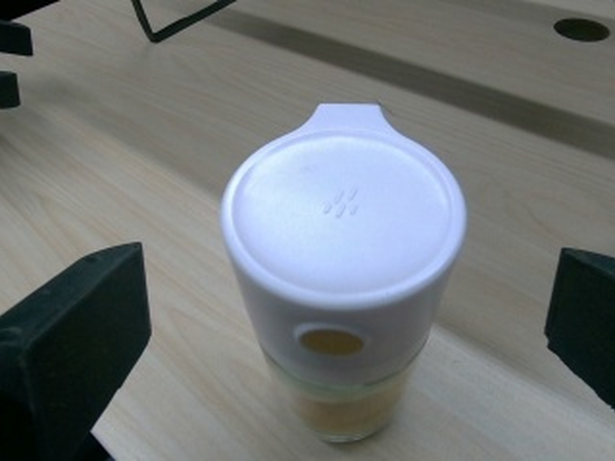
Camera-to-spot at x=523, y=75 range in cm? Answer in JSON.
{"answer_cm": 44.7}
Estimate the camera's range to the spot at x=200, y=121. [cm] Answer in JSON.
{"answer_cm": 41.9}
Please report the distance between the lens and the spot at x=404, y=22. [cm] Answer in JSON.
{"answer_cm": 54.5}
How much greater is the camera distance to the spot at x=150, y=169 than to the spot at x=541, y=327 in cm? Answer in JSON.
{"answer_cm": 11.5}
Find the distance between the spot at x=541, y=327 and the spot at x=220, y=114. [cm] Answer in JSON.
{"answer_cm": 33.9}
